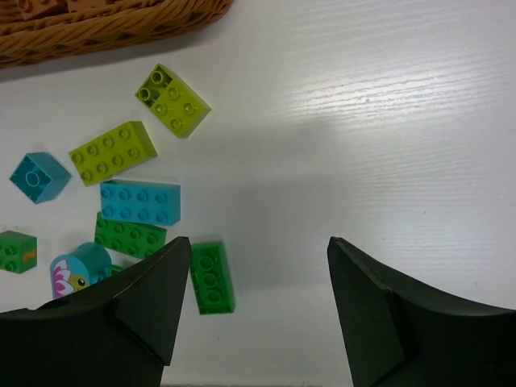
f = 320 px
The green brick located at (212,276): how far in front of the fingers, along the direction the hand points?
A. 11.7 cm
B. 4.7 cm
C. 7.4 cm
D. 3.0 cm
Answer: B
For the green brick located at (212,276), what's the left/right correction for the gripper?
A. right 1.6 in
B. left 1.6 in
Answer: B
